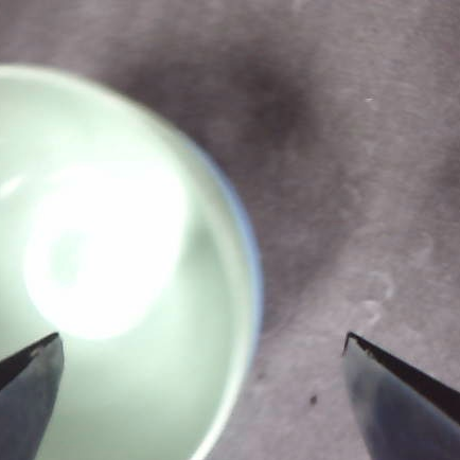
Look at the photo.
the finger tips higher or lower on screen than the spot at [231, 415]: higher
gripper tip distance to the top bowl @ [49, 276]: 10.9 cm
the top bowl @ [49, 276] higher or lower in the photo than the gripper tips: higher
